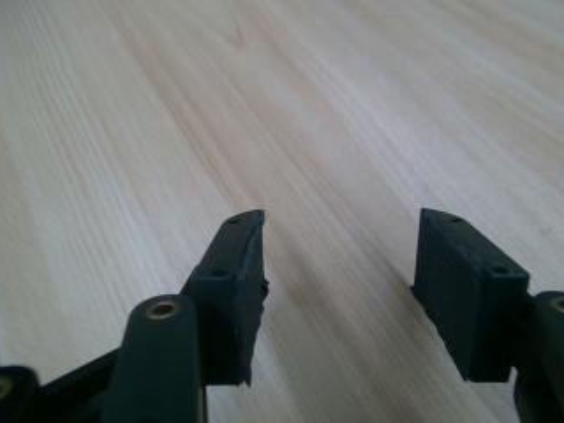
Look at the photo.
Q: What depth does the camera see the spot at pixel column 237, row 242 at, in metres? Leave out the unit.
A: 0.080
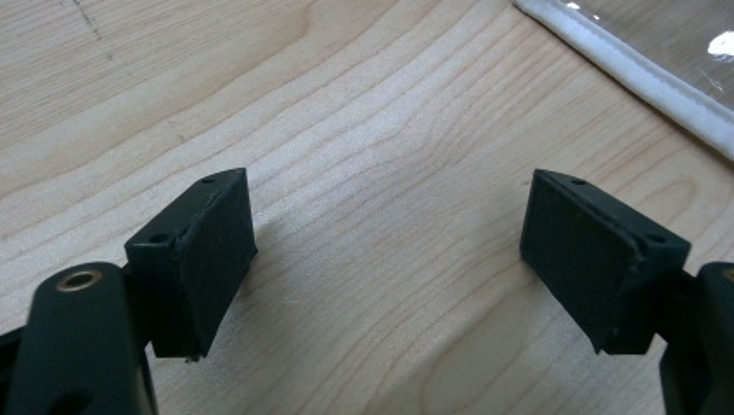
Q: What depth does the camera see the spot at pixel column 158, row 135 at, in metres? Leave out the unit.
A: 0.113
